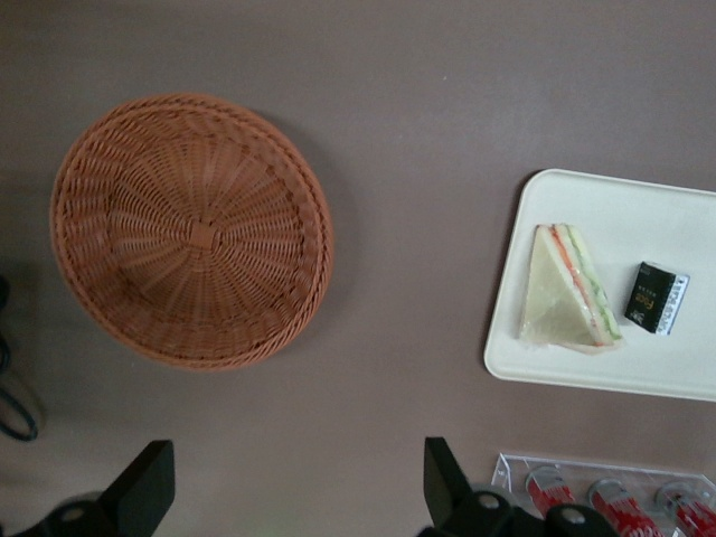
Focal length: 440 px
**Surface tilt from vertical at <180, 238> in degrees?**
88

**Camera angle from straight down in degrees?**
16

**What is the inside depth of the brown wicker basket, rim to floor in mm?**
46

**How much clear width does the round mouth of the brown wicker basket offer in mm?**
272

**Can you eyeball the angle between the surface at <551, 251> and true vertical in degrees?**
88

